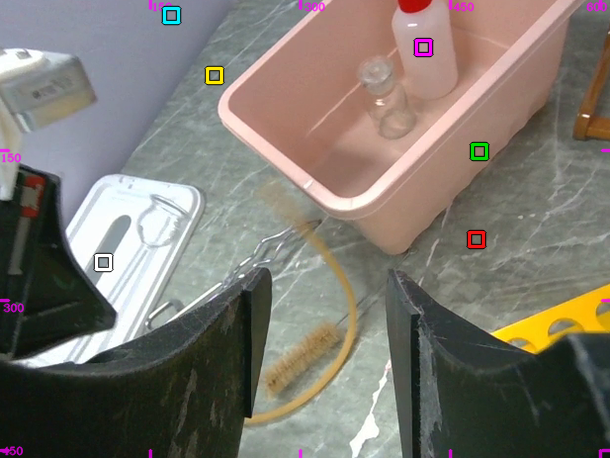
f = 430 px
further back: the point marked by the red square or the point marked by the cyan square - the point marked by the cyan square
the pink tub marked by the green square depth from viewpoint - 15 in
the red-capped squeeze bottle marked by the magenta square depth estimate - 17 in
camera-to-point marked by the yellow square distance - 28 in
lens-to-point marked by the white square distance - 23 in
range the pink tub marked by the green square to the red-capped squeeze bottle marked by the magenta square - 5 in
